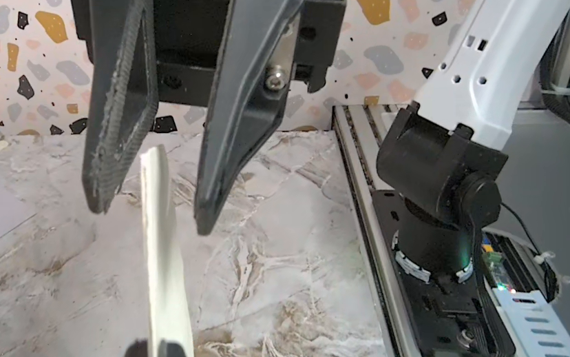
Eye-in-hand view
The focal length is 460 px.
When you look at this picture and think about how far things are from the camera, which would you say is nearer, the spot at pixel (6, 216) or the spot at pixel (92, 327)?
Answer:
The spot at pixel (92, 327) is closer to the camera.
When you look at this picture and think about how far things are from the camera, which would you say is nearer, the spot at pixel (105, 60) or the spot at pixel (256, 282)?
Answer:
The spot at pixel (105, 60) is closer to the camera.
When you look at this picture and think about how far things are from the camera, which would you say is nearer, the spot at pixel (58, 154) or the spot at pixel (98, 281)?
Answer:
The spot at pixel (98, 281) is closer to the camera.
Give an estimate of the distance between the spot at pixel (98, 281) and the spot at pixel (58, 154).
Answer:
Somewhere around 0.267 metres.
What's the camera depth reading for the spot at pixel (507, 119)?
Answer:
The spot at pixel (507, 119) sits about 0.423 metres away.
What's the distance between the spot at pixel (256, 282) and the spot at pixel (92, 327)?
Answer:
About 0.166 metres, straight-line.
